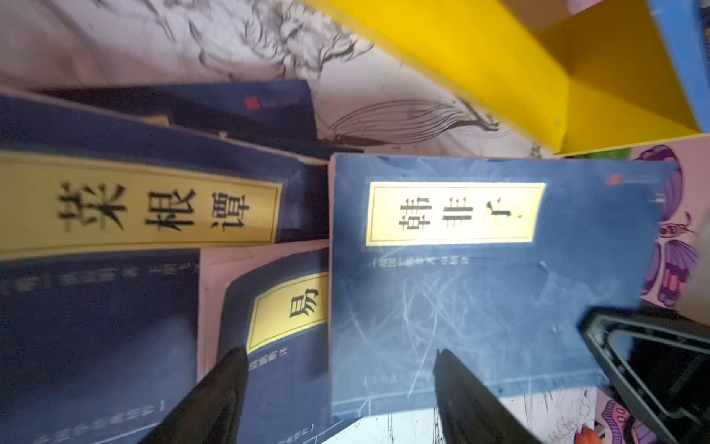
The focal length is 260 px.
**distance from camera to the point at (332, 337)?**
128 mm

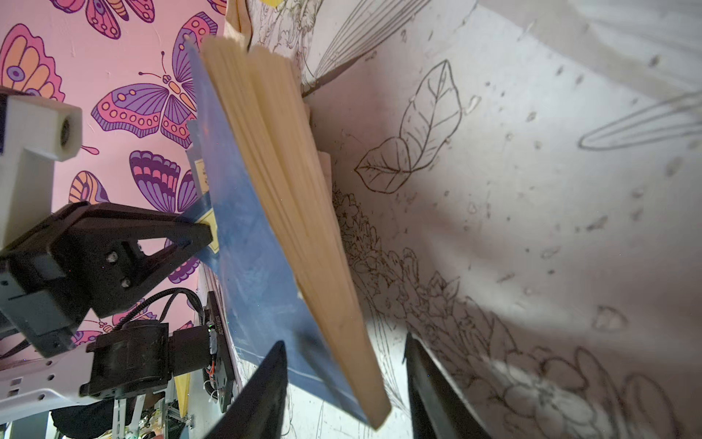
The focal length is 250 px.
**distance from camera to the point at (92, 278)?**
166 mm

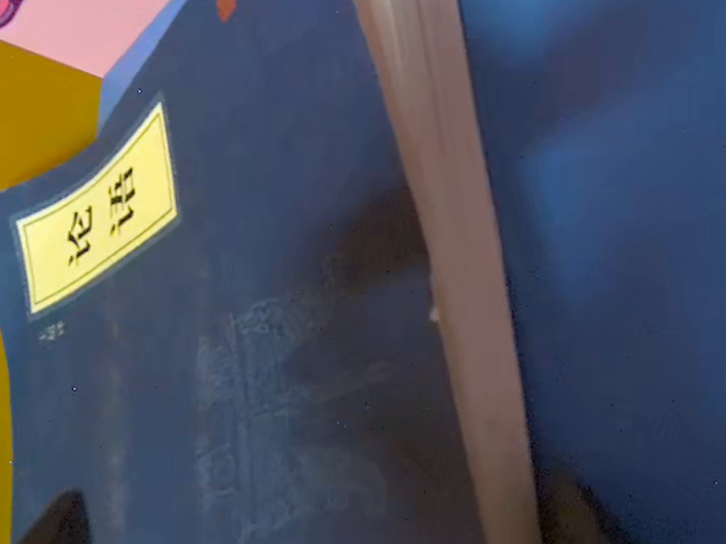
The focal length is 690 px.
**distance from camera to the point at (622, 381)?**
105 mm

